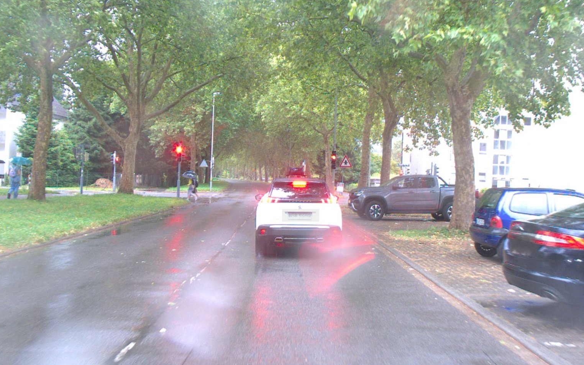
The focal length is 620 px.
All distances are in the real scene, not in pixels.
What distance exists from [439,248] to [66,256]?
796cm

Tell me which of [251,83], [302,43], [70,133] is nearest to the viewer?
[302,43]

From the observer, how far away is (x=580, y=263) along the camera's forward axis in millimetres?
6412

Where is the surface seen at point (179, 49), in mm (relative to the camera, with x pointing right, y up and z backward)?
(-6291, 7095, -34775)

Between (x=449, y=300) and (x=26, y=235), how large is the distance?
9.47m

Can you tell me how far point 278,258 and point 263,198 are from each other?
1.18m

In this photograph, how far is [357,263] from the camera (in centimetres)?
1188

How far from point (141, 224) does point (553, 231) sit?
1507 cm

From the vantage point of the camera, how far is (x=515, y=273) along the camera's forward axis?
7028 millimetres

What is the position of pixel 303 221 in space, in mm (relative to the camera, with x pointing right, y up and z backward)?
(221, -714, -11940)

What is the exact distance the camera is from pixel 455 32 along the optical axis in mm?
10608

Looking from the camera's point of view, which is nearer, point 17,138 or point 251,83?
point 251,83

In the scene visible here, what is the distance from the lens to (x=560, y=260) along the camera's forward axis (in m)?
6.49

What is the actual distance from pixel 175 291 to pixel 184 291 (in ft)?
0.41

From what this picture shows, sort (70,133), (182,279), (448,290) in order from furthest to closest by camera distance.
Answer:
1. (70,133)
2. (182,279)
3. (448,290)

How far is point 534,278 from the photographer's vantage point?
262 inches

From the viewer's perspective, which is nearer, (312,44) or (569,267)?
(569,267)

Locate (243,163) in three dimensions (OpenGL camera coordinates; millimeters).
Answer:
(-927, 355, -11870)

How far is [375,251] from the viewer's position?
536 inches

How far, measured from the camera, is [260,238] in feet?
39.2

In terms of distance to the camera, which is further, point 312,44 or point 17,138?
point 17,138

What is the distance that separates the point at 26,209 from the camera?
2126 centimetres

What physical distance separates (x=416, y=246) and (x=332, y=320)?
3.71m
